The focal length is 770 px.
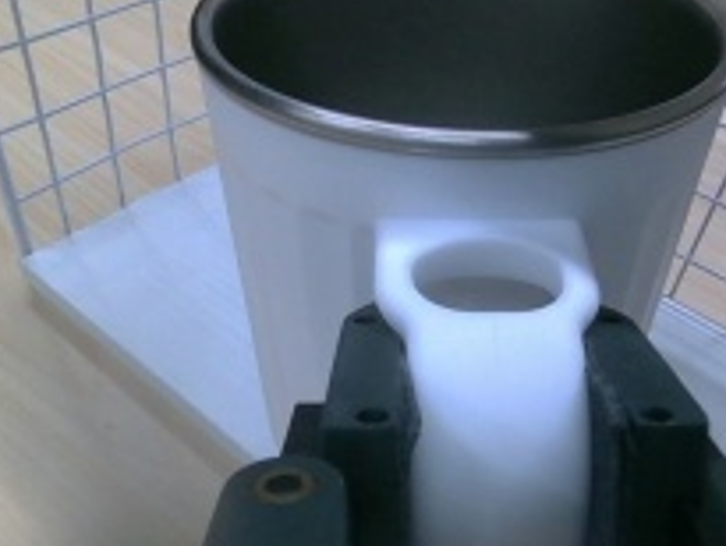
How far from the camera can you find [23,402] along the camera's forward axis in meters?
0.251

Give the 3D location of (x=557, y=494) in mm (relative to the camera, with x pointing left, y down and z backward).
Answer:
(-20, 22, -76)

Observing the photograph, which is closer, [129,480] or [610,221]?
[610,221]

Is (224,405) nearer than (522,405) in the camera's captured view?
No

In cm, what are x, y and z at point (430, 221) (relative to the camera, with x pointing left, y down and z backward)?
(-0.8, -0.6, -9.6)

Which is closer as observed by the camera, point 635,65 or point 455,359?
point 455,359

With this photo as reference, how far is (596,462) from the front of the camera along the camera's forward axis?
0.247ft

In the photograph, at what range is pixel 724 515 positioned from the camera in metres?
0.063

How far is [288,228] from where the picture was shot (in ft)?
0.365

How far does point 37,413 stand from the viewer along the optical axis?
248 millimetres

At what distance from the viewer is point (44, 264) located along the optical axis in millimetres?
275

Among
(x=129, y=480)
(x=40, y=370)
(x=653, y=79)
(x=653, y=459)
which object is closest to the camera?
(x=653, y=459)

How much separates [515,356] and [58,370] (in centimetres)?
21.7

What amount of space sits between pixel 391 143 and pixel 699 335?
0.214 m

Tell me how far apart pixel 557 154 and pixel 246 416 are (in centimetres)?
16.1

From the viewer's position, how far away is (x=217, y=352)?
0.812 feet

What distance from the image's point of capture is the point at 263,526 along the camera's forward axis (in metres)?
0.063

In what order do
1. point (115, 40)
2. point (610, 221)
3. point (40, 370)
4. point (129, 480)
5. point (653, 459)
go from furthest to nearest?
point (115, 40)
point (40, 370)
point (129, 480)
point (610, 221)
point (653, 459)

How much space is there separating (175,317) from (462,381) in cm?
19.4

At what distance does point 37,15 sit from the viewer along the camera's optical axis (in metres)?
0.460

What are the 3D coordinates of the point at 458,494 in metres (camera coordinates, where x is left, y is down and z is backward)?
(-0.010, 0.022, -0.076)

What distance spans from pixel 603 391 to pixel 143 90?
368 mm

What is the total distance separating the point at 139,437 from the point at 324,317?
0.458ft
